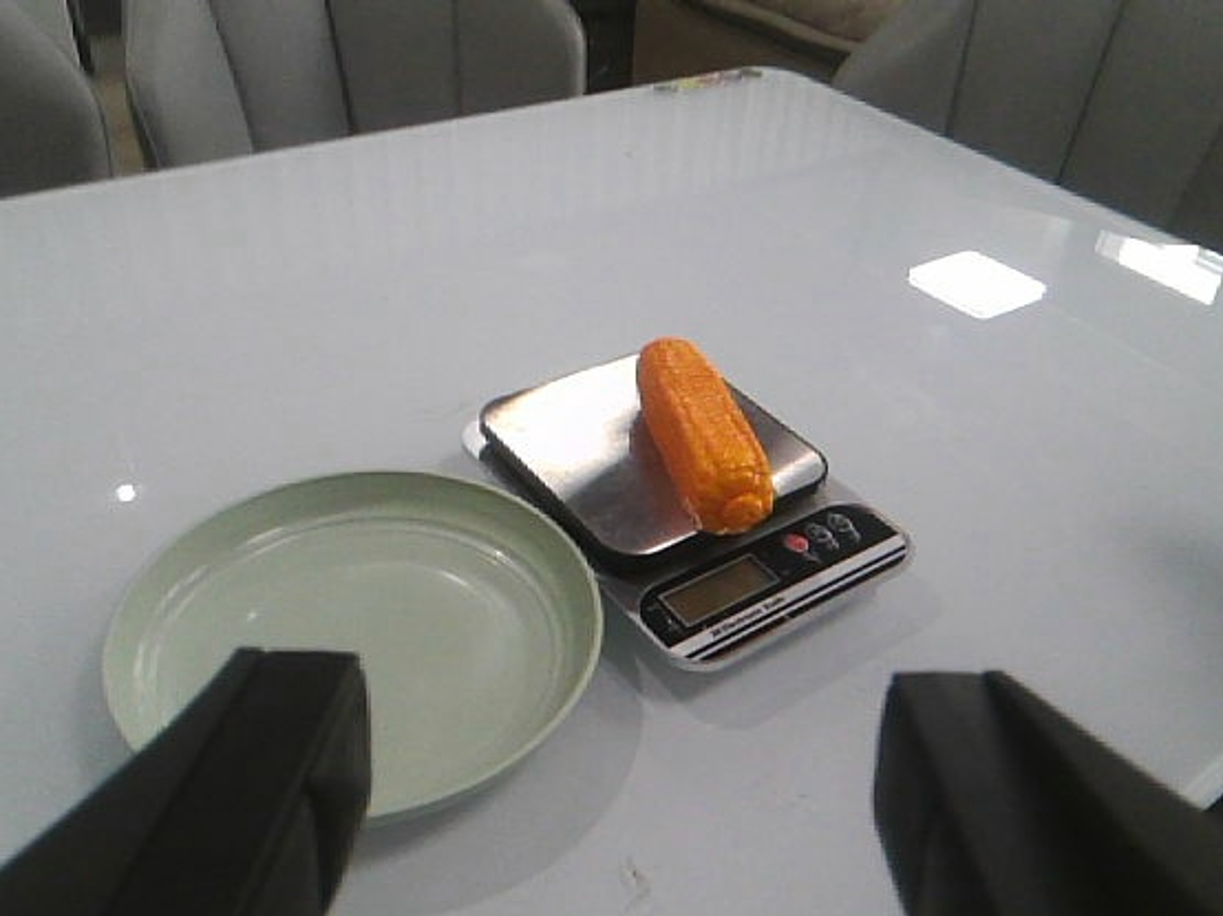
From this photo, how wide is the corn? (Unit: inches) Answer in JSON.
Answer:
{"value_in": 1.6}
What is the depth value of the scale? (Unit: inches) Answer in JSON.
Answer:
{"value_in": 21.2}
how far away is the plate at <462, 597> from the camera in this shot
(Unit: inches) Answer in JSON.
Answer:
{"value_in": 19.3}
